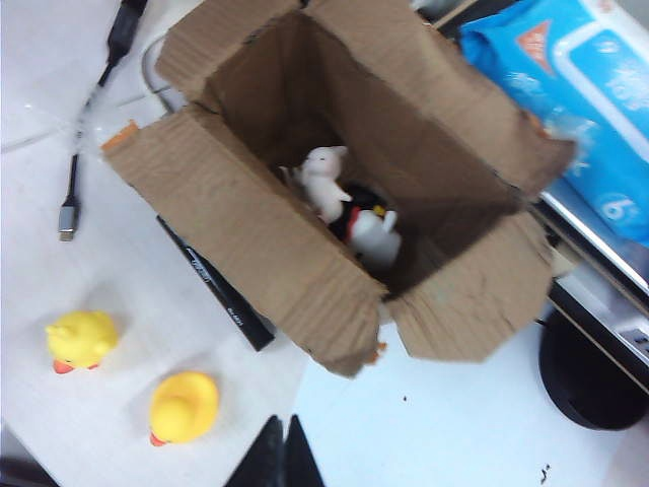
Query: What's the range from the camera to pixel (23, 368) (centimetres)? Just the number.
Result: 32.6
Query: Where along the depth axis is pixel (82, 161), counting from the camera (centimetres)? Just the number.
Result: 39.2
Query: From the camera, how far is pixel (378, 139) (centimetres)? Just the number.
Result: 34.3
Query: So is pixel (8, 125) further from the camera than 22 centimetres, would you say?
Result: Yes.
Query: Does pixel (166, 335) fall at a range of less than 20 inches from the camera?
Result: Yes.
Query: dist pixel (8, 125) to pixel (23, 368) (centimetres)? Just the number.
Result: 20.7
